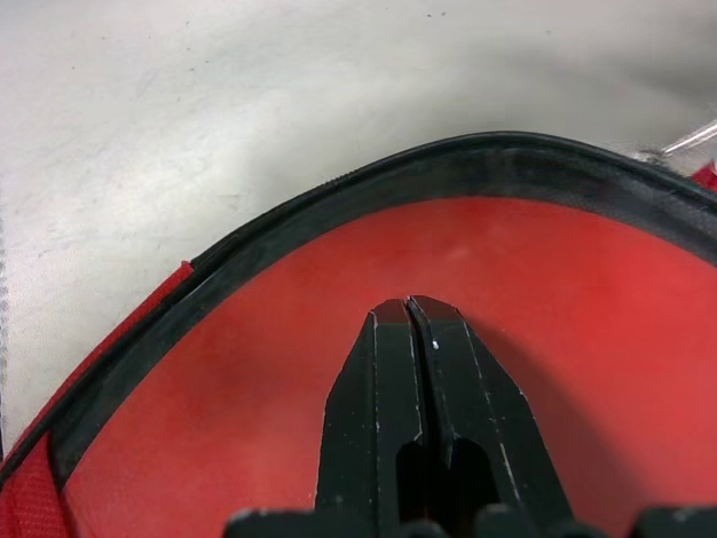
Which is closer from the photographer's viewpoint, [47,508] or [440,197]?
[47,508]

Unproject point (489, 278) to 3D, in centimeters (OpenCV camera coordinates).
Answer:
(3.2, 0.2, 11.0)

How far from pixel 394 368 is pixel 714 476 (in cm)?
7.1

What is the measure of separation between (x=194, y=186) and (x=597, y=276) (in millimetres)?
124

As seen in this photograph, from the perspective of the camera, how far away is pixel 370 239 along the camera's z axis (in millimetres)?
116

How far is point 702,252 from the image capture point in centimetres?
11.1

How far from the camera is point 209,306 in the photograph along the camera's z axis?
0.364 feet

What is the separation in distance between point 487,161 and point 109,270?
0.382ft

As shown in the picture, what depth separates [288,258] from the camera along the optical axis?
115mm

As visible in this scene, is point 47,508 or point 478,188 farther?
point 478,188

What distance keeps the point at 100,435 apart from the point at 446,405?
80 millimetres

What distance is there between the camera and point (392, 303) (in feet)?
0.30

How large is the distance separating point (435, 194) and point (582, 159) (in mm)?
39

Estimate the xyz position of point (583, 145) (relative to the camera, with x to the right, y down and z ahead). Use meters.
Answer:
(0.060, -0.033, 0.120)

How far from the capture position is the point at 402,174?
0.12 m

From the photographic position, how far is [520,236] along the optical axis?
0.12m

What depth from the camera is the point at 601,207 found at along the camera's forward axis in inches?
4.65

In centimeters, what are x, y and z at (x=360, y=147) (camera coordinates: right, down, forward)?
(0.1, -4.2, 15.6)

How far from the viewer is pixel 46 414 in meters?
0.10

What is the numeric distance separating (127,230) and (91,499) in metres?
0.08
